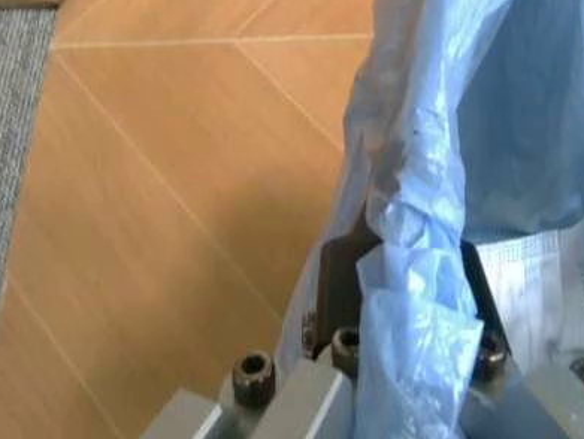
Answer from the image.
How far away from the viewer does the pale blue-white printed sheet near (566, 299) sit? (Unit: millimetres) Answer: about 214 millimetres
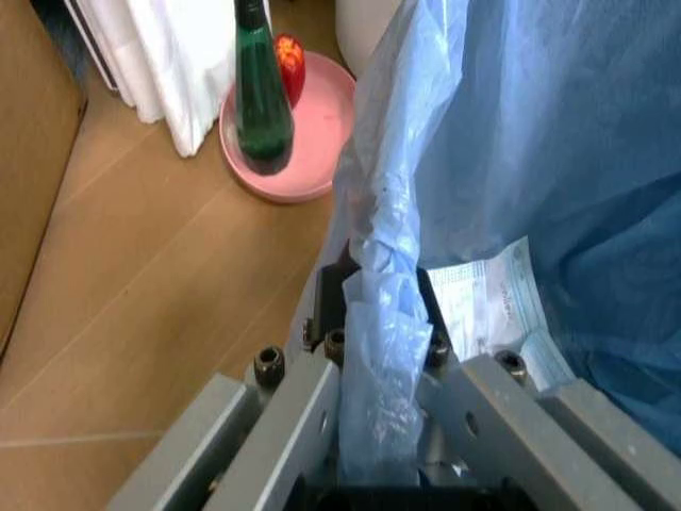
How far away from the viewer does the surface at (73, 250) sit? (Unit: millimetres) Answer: about 429 millimetres
